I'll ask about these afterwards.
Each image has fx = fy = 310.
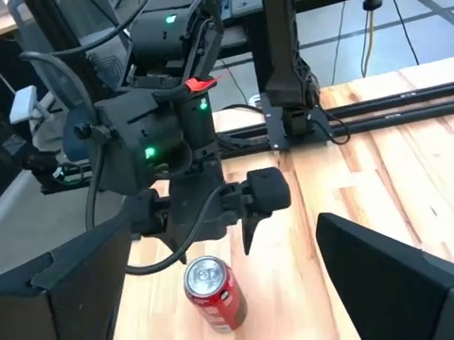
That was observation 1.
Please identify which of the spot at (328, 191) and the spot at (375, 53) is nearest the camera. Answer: spot at (328, 191)
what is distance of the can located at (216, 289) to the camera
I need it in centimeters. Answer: 36.0
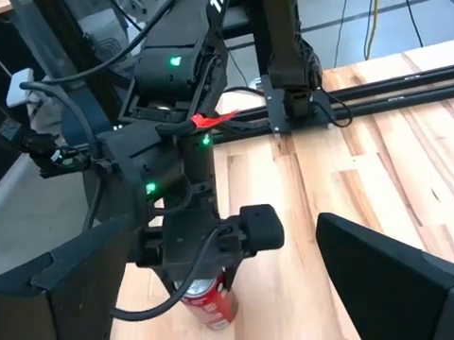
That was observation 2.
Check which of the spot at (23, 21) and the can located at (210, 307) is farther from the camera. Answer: spot at (23, 21)
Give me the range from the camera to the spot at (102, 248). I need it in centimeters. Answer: 7.8
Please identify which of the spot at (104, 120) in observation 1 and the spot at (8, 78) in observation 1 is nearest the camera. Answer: spot at (104, 120) in observation 1
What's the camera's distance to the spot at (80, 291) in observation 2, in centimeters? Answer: 6.8
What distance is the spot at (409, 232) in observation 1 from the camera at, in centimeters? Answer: 48.7
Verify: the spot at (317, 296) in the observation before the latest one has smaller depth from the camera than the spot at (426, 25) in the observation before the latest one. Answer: yes
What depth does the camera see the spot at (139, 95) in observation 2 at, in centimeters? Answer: 26.9
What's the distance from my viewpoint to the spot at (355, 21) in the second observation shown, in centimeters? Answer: 250.7
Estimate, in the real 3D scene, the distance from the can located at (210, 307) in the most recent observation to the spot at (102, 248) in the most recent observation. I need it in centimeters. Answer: 32.3
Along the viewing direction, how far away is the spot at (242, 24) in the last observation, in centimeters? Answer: 95.6
